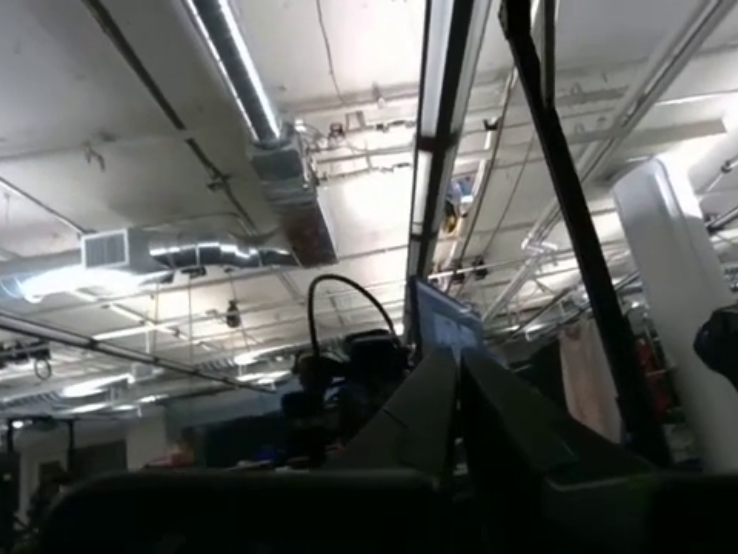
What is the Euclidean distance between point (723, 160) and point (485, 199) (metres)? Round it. roughly 2.0 meters
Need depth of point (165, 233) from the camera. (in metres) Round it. Roughly 3.3 meters.
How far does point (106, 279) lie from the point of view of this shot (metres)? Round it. I'd estimate 3.2 meters.
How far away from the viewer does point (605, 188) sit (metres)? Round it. 3.8 meters or so.
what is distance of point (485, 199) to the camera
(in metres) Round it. About 3.7 meters from the camera.
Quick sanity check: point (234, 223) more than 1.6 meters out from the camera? Yes
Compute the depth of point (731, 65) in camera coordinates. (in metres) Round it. 2.8 meters.
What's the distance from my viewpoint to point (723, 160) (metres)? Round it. Point (723, 160) sits about 3.7 meters away.
